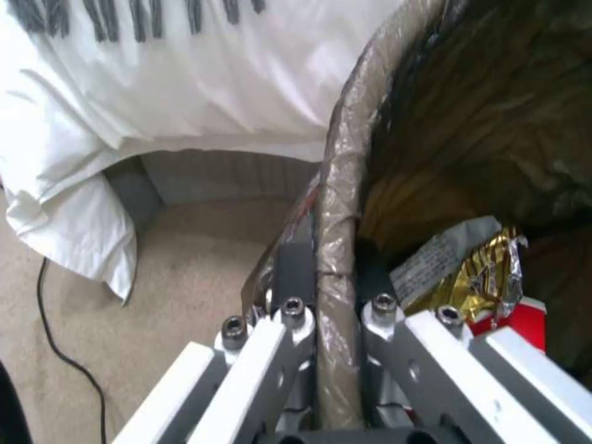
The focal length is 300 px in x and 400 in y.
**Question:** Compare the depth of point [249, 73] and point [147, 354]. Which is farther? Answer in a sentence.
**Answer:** My answer is point [147, 354].

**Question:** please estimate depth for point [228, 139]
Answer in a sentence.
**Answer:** I'd estimate 0.504 m.

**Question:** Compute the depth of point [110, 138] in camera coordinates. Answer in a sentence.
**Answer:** That's 0.540 m.

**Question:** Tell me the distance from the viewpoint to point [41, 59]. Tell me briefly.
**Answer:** Somewhere near 0.466 m.

